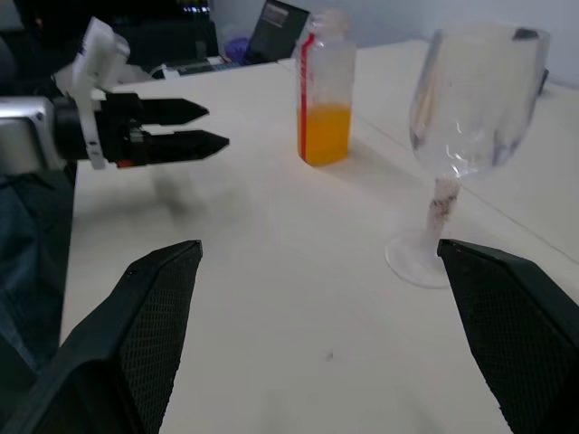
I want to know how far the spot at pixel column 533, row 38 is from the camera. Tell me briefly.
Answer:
Depth: 7.4 in.
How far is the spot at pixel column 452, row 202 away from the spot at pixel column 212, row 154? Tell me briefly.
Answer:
8.6 in
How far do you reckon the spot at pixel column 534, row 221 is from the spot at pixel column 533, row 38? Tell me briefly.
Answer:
It's about 7.9 in.
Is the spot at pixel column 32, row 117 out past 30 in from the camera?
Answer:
No
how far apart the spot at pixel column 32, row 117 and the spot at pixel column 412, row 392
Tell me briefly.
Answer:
approx 14.0 in
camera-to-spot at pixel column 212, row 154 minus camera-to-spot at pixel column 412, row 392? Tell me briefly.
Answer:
Something like 5.4 in.
